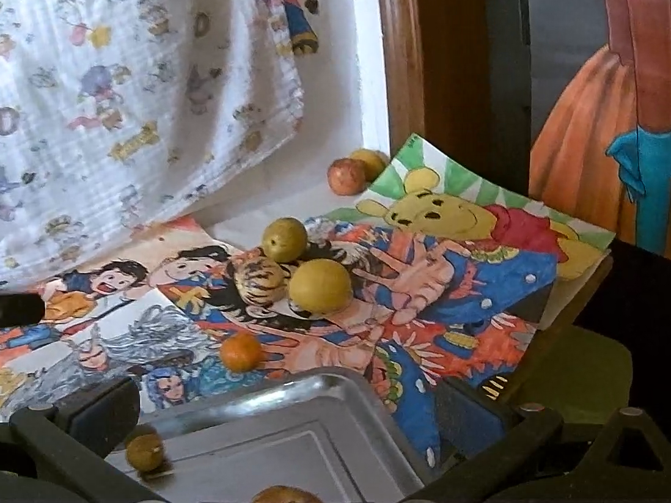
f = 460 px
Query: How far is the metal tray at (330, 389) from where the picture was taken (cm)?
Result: 35.8
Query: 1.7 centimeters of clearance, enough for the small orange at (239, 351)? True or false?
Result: false
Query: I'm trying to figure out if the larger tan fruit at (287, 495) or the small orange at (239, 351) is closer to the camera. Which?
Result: larger tan fruit
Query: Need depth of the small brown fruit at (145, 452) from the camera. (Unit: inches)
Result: 11.8
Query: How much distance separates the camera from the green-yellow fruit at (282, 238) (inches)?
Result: 21.3
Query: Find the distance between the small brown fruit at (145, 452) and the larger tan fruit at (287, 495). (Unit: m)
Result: 0.118
